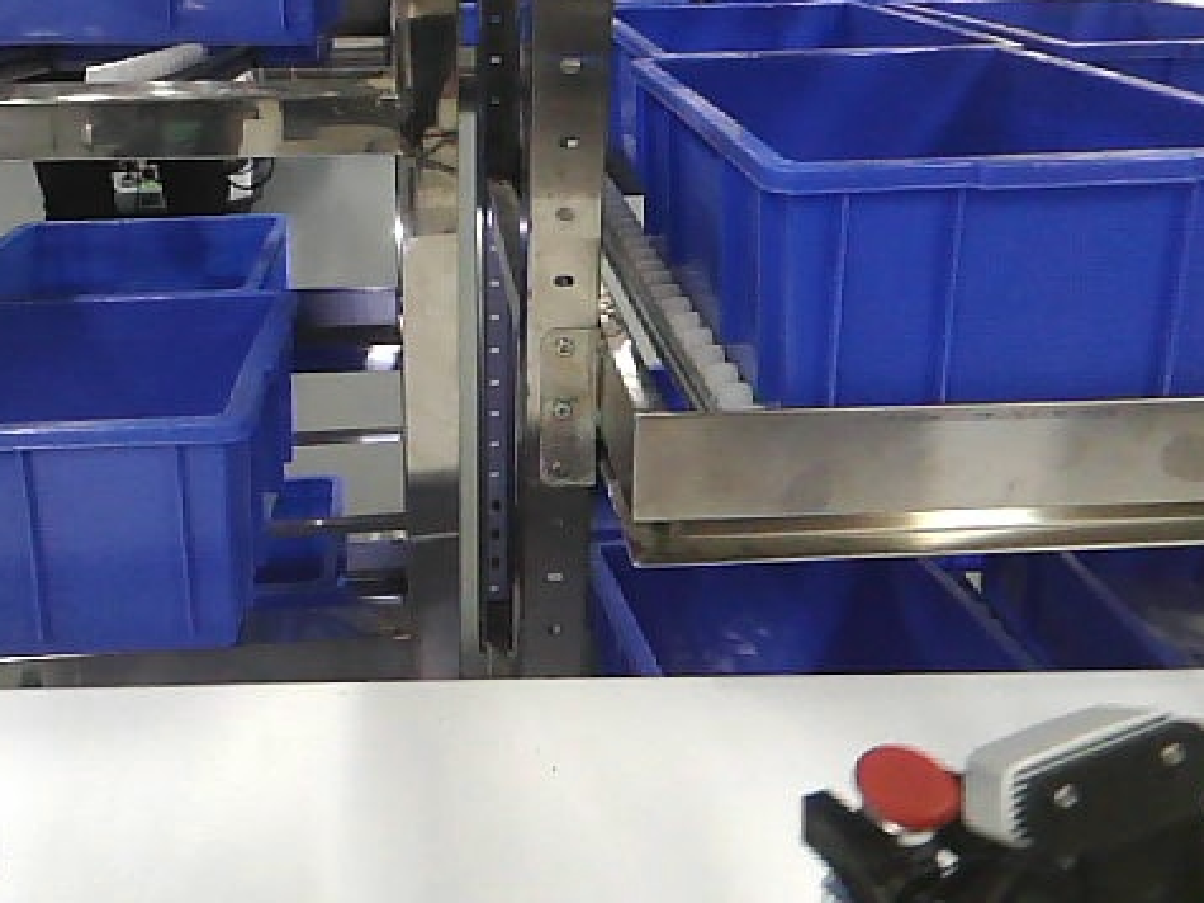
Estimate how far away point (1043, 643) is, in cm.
138.4
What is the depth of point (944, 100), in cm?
116.1
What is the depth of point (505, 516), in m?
1.744
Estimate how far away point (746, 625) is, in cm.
138.8
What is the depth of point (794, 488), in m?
0.749
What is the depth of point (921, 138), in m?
1.168
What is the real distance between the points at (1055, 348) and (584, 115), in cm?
32.0
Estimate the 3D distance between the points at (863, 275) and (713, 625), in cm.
75.1
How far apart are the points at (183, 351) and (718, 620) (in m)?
0.655
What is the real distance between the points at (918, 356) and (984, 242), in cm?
7.7
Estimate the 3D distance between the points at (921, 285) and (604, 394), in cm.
23.2
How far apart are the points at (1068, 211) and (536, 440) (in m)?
0.372
